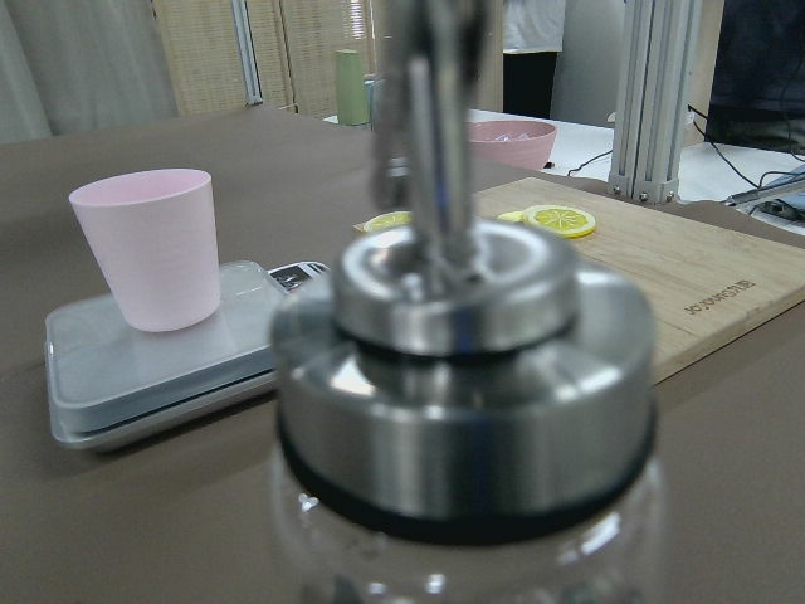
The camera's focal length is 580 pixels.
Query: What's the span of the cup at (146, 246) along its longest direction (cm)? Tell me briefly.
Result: The true length of the cup at (146, 246), not its pixel size, is 10.2 cm.
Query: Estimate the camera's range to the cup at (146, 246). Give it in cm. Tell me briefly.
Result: Relative to the camera, the cup at (146, 246) sits at a depth of 31.3 cm.
